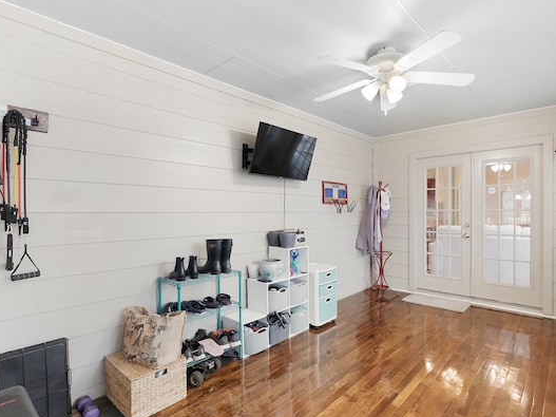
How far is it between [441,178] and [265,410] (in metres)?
3.97

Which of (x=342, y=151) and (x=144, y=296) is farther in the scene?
(x=342, y=151)

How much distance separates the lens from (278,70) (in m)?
2.75

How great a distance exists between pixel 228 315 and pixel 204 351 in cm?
52

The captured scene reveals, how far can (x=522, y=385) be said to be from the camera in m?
2.19

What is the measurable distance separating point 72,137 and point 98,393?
178 centimetres

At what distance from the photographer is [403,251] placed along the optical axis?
4797 mm

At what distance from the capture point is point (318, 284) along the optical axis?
345 centimetres

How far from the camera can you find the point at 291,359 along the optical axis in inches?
107

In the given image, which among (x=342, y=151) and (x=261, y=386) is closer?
(x=261, y=386)

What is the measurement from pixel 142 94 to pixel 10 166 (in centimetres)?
101

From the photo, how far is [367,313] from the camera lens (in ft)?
12.7

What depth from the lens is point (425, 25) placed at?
80.0 inches

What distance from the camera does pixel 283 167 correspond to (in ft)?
11.1

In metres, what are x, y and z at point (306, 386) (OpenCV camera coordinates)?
(0.22, 1.34, 2.28)

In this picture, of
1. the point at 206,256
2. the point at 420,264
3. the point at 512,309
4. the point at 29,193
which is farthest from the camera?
the point at 420,264

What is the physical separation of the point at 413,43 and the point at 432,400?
2549 millimetres

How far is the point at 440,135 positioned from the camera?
444 centimetres

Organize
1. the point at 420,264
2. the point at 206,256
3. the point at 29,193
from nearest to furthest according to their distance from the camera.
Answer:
the point at 29,193, the point at 206,256, the point at 420,264

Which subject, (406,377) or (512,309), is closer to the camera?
(406,377)

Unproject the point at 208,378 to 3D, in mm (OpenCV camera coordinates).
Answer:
(-545, 1344, 2433)

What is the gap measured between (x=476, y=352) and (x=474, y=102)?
2693mm

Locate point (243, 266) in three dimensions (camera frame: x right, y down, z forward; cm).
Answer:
(-35, 60, 318)
